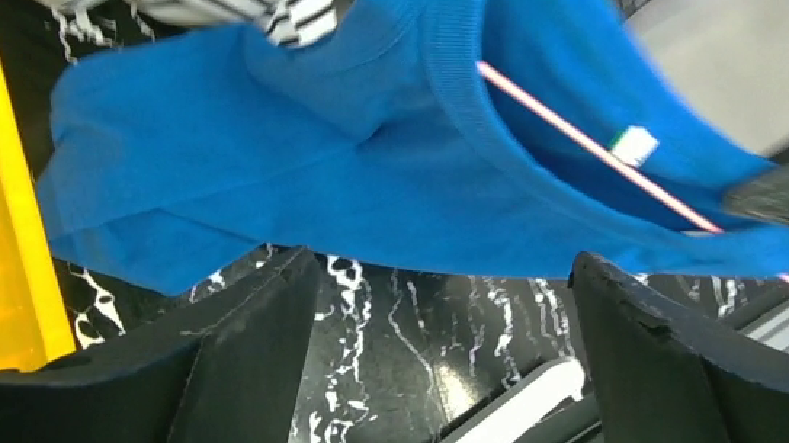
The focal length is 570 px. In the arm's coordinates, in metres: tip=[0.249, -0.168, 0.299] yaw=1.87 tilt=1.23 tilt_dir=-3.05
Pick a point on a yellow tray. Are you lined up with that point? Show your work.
Yellow tray: at (38, 298)
Where the gripper would land if it went straight down: (232, 321)
Error right in the image ≈ -0.107 m
Error up in the image ≈ 0.003 m
Image right, in the arm's axes = (cos(yaw), sin(yaw)) = (cos(1.87), sin(1.87)) = (-0.295, 0.956)
Image up, in the arm's axes = (-sin(yaw), cos(yaw)) = (-0.956, -0.295)
Move = error right × image right + error up × image up = -0.107 × (-0.295, 0.956) + 0.003 × (-0.956, -0.295) = (0.029, -0.103) m
Goal = tip + move = (0.249, -0.168) + (0.029, -0.103) = (0.278, -0.271) m
Length of the move = √(0.029² + (-0.103)²) = 0.107 m
Lined up (within 0.02 m)? 0.107 ≥ 0.02, so no
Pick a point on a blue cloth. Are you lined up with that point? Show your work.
Blue cloth: at (209, 144)
Where the gripper would land if it went straight down: (232, 321)
Error right in the image ≈ -0.035 m
Error up in the image ≈ 0.111 m
Image right, in the arm's axes = (cos(yaw), sin(yaw)) = (cos(1.87), sin(1.87)) = (-0.295, 0.956)
Image up, in the arm's axes = (-sin(yaw), cos(yaw)) = (-0.956, -0.295)
Move = error right × image right + error up × image up = -0.035 × (-0.295, 0.956) + 0.111 × (-0.956, -0.295) = (-0.096, -0.066) m
Goal = tip + move = (0.249, -0.168) + (-0.096, -0.066) = (0.153, -0.234) m
Length of the move = √((-0.096)² + (-0.066)²) = 0.116 m
Lined up (within 0.02 m)? 0.116 ≥ 0.02, so no
